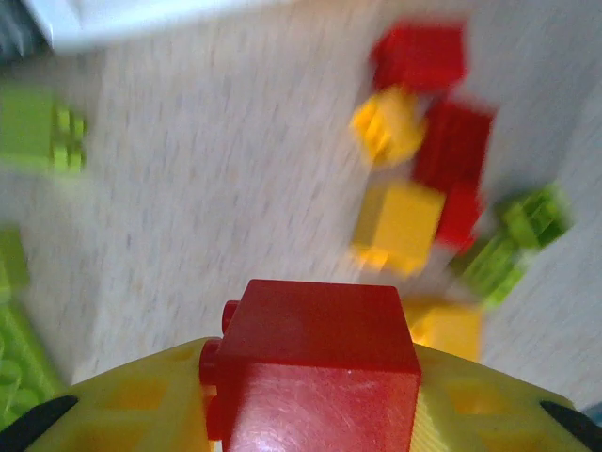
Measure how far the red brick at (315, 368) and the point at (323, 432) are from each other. 1.5 centimeters
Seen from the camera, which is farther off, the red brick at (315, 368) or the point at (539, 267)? the point at (539, 267)
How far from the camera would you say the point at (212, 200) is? 19.7 centimeters
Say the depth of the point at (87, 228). 18.5 centimeters
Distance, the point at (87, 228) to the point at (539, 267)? 27.2 centimeters
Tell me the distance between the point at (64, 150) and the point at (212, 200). 7.0 centimeters
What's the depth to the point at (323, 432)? 7.1 centimeters
